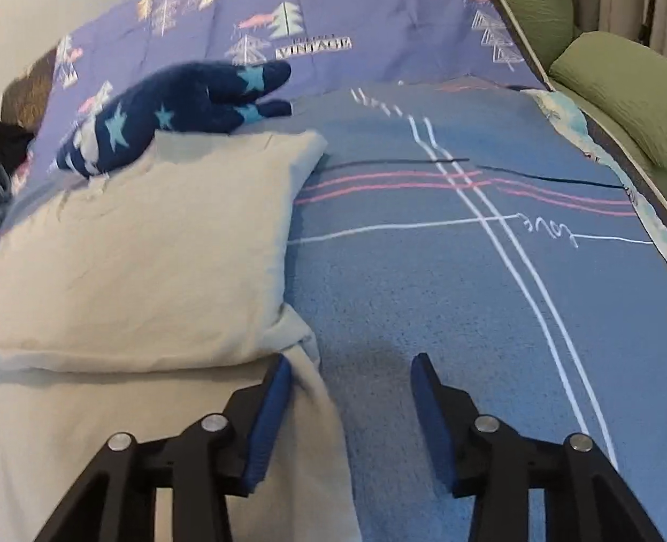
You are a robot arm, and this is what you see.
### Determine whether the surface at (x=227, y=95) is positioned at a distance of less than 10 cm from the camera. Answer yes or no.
no

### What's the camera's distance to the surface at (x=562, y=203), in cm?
22.3 cm

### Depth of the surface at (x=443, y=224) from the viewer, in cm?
18.2 cm

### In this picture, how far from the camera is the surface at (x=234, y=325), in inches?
5.4 in

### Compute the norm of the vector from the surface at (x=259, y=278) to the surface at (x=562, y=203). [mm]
245 mm

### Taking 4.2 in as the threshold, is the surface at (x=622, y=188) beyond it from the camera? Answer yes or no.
yes

